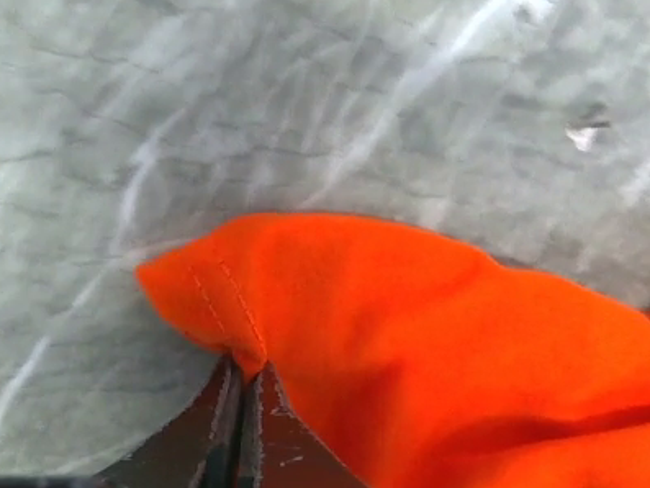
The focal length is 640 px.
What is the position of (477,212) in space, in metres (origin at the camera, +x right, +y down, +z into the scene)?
(0.038, -0.008, 0.165)

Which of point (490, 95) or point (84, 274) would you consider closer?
point (84, 274)

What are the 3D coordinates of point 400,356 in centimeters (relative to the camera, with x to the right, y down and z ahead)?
(1.8, 2.8, 15.7)

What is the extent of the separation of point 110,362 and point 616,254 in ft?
0.467

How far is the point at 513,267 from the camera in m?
0.175

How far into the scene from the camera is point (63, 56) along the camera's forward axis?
0.387 feet

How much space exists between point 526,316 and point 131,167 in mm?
104

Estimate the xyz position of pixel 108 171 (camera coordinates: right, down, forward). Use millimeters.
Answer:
(-43, -15, 127)

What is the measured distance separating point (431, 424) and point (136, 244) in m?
0.086

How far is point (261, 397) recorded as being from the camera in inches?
4.44

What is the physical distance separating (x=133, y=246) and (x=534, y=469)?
0.116 metres

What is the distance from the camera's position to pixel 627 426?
0.179 meters

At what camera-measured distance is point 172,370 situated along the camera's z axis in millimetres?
144

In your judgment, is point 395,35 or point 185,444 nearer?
point 185,444

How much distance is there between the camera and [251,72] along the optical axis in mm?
133

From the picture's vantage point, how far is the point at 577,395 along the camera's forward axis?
0.174m

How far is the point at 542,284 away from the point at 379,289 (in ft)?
0.152

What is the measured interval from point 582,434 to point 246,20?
0.449 feet

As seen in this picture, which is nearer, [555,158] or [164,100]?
[164,100]

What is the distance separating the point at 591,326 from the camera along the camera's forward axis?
17.4 cm

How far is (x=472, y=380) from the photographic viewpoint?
165 mm

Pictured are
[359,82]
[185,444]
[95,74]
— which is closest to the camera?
[185,444]

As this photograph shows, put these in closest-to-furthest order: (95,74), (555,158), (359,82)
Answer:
1. (95,74)
2. (359,82)
3. (555,158)
